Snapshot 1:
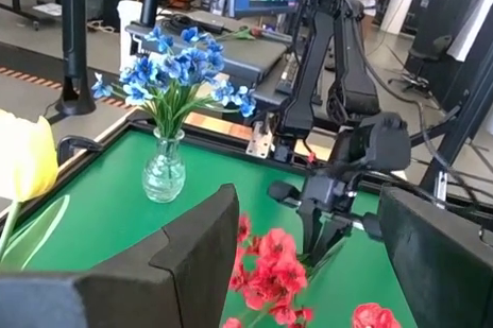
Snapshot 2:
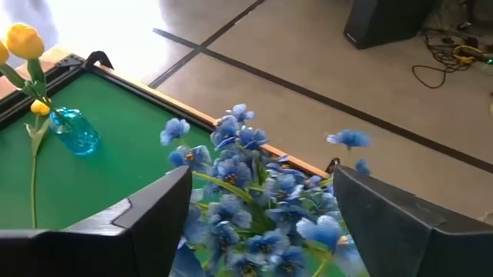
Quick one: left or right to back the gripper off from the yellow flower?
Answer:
right
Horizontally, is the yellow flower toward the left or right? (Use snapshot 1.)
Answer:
left
